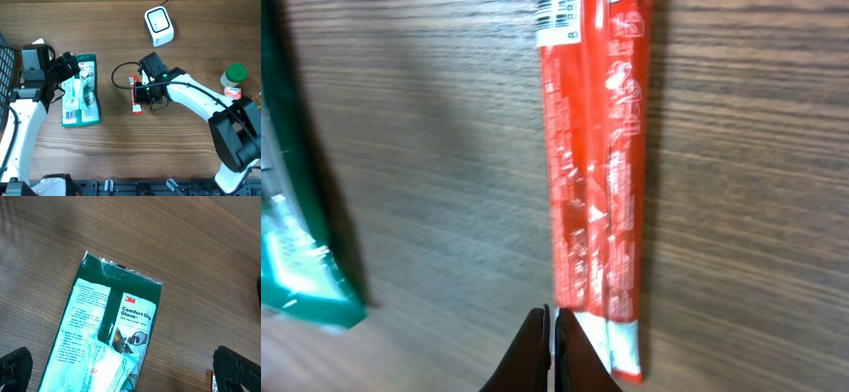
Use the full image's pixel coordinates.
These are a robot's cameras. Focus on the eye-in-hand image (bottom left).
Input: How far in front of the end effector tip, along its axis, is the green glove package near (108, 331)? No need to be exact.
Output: about 5 inches
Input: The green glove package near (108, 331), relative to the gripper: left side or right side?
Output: left
